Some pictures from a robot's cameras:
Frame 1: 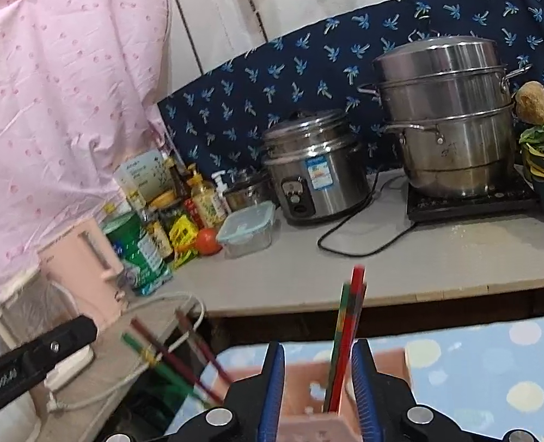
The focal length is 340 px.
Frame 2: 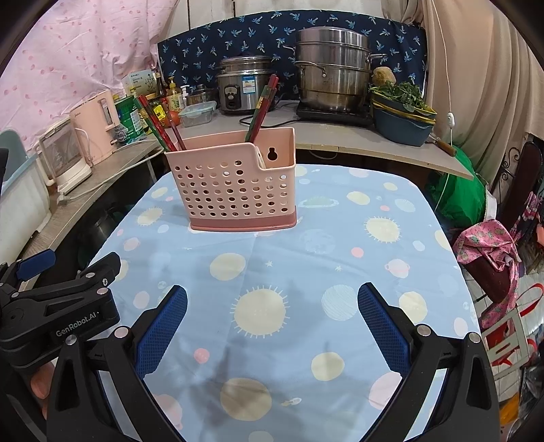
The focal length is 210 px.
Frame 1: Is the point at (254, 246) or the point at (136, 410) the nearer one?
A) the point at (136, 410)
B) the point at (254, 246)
A) the point at (136, 410)
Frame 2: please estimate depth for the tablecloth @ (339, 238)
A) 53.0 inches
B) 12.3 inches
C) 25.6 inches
B) 12.3 inches
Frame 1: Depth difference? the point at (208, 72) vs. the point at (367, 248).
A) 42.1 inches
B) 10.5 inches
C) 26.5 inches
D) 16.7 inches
D) 16.7 inches
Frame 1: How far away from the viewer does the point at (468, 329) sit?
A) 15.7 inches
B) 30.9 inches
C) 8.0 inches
A) 15.7 inches
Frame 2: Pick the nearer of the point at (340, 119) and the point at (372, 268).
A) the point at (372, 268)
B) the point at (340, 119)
A) the point at (372, 268)
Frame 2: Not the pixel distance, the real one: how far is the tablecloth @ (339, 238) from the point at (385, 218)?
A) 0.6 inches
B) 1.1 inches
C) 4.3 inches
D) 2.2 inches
C) 4.3 inches
